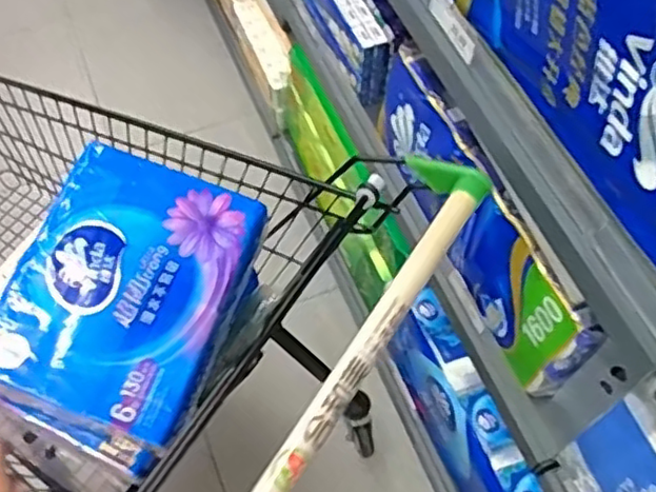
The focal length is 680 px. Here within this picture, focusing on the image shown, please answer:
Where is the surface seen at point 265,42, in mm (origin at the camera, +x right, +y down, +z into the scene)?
(-152, -495, 1656)

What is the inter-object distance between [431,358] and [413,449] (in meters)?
0.264

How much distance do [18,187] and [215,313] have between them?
732 mm

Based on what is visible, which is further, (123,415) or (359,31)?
(359,31)

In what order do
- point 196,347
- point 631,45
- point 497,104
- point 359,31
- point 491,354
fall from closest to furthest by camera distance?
1. point 631,45
2. point 196,347
3. point 497,104
4. point 491,354
5. point 359,31

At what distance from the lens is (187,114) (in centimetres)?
239.1

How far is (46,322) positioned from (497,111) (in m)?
0.533

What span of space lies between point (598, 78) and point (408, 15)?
39.7cm

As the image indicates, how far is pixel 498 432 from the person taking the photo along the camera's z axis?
1.126 meters

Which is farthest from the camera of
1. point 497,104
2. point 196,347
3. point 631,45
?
point 497,104

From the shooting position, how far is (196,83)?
2.407m

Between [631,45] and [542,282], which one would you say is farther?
[542,282]

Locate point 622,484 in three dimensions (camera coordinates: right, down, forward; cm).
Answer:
(33.3, 26.9, 78.2)

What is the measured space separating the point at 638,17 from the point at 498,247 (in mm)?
394

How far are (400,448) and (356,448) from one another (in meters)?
0.090

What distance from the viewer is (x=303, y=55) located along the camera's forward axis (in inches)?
54.76

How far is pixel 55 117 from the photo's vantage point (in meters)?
0.973

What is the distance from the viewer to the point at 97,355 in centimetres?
62.8

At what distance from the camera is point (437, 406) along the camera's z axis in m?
1.202

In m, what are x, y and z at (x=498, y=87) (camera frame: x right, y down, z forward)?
(0.189, -0.176, 0.770)

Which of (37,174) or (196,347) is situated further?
(37,174)

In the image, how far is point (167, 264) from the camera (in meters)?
0.679

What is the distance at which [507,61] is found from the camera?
75.7 cm
